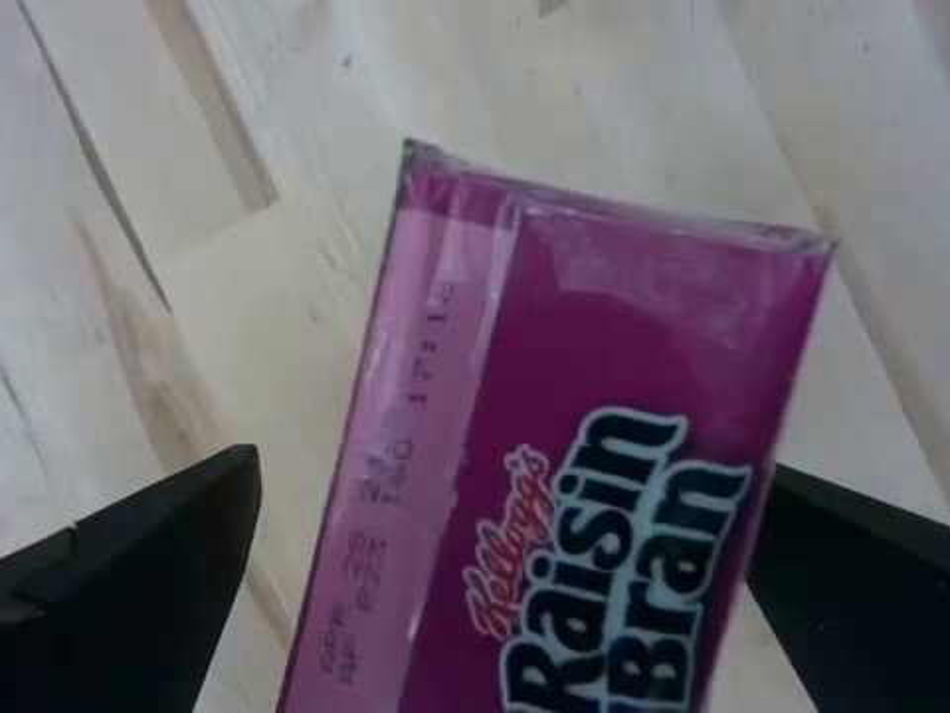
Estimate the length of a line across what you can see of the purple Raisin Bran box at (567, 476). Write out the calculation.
True size ≈ 4.0 cm
Endpoints: (347, 426), (756, 519)
Size in the image = sqrt((756 - 347)^2 + (519 - 426)^2) = 419 px
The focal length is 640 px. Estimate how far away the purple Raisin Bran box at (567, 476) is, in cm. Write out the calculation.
Distance from the camera = focal length * true size / size in the image = 640 * 4.0 / 419 = 6.1 cm
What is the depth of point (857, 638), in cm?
7.7
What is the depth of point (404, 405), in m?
0.06
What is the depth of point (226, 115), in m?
0.18
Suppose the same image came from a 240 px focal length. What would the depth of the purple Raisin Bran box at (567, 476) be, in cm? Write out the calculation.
Distance from the camera = focal length * true size / size in the image = 240 * 4.0 / 419 = 2.3 cm
